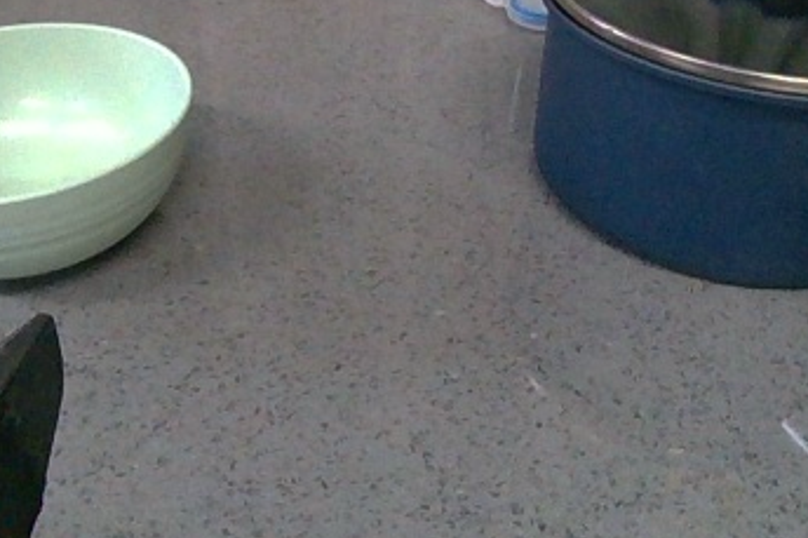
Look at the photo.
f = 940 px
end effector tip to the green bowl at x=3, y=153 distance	342 mm
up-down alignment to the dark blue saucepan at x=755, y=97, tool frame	73 mm down
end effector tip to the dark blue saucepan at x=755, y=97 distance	240 mm
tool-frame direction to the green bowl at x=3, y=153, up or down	down
